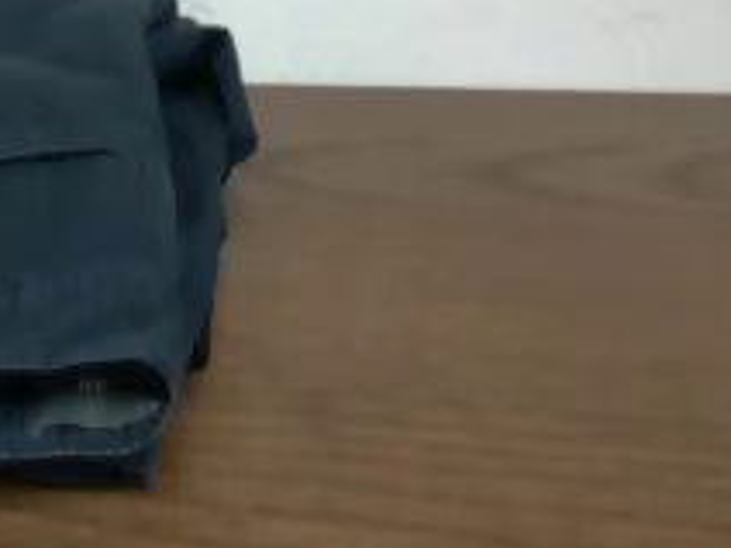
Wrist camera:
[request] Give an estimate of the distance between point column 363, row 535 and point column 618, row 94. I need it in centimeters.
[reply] It's about 39.1 centimeters.
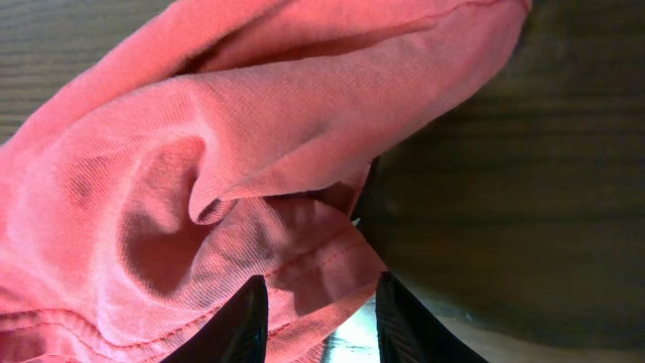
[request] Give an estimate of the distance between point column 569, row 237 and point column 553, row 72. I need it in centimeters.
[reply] It's about 5.1 centimeters.
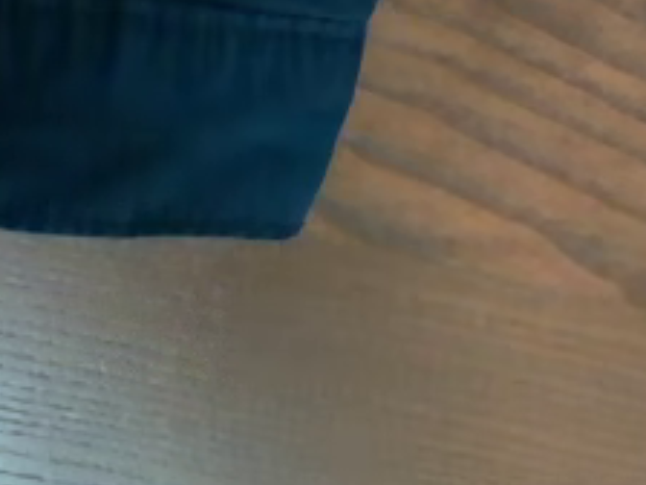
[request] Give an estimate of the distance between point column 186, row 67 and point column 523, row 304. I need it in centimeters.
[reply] It's about 14.5 centimeters.
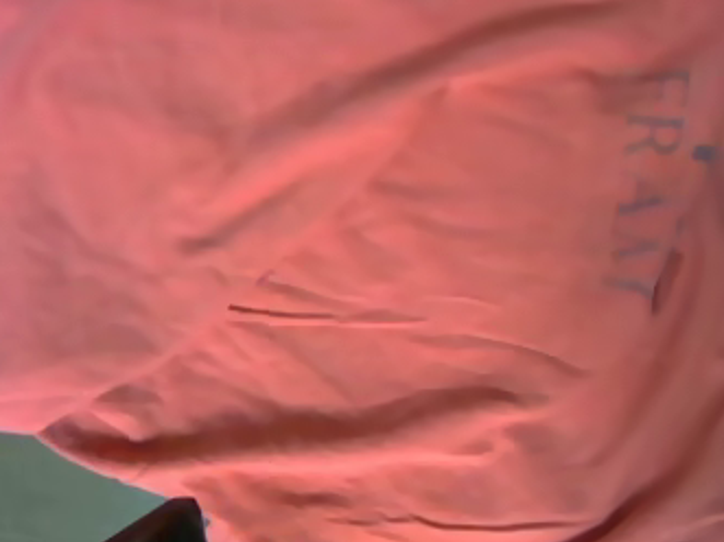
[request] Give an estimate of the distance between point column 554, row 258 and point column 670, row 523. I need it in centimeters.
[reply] It's about 13.8 centimeters.
